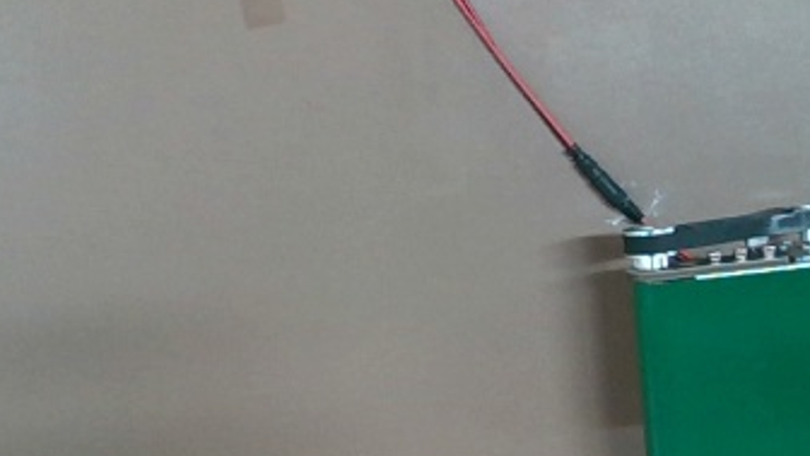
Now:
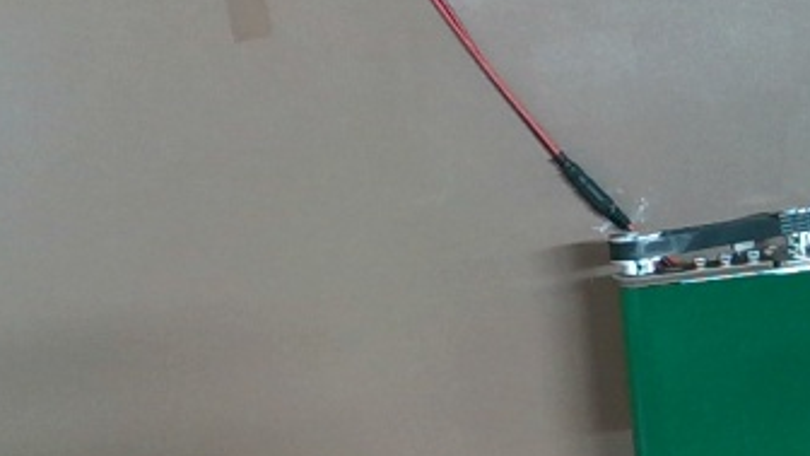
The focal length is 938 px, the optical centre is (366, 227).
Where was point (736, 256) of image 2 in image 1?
[751, 252]
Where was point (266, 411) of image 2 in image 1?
[273, 402]
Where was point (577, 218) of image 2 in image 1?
[590, 211]
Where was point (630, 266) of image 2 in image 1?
[643, 260]
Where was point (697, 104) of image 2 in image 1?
[713, 97]
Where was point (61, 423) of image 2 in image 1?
[66, 412]
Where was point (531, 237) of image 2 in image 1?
[543, 230]
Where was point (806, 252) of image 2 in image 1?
out of view
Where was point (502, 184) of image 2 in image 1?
[515, 176]
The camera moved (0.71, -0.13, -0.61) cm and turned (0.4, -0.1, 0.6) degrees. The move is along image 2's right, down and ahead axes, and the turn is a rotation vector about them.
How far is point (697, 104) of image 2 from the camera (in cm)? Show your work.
In image 1: (713, 97)
Lens distortion: small
Without the rotation = (713, 97) rotated by (-0.4, 0.1, -0.6) degrees = (713, 100)
Disparity in x = 713 − 697 = 16 px
Pixels from centre = 713 − 366 = 347 px
Depth = (focal length × move right − pixels from centre × move ahead) ÷ disparity = (938 × 0.71 − 347 × (-0.61)) ÷ 16 = (665.98 − (-211.67)) ÷ 16 = 877.65 ÷ 16 = 54.9 cm
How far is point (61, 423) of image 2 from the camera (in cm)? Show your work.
In image 1: (66, 412)
Lens distortion: small
Without the rotation = (66, 412) rotated by (-0.4, 0.1, -0.6) degrees = (69, 422)
Disparity in x = 69 − 61 = 8 px, too small to triangulate
Depth by eye ≈ 57.4 cm
